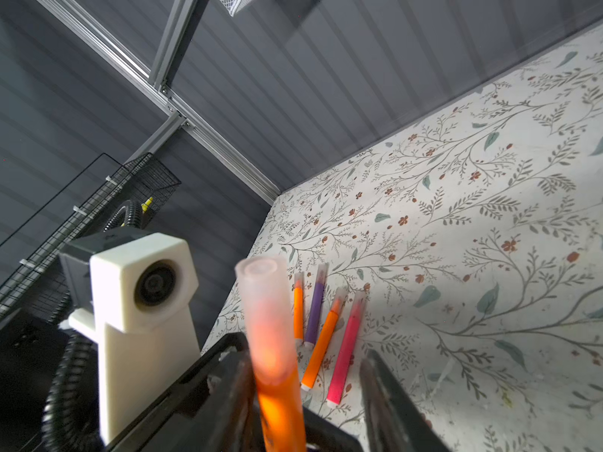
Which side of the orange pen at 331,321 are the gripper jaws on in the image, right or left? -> left
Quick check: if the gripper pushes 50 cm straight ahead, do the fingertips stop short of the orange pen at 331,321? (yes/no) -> No
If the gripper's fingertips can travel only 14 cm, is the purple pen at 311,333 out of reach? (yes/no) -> Yes
